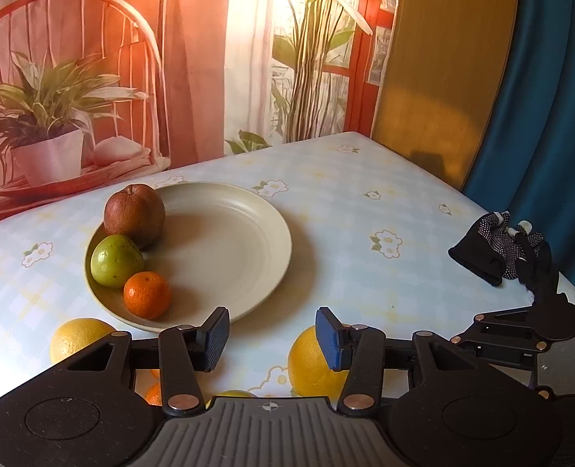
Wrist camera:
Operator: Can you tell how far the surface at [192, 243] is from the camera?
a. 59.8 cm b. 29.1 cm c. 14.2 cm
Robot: b
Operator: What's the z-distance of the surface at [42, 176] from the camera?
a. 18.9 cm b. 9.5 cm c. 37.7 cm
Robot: c
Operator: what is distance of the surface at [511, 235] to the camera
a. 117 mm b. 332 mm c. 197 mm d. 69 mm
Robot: b
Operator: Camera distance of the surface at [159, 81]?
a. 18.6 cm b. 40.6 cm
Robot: b
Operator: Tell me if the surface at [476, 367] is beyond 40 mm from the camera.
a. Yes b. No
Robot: a
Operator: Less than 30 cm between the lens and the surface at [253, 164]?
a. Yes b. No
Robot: b
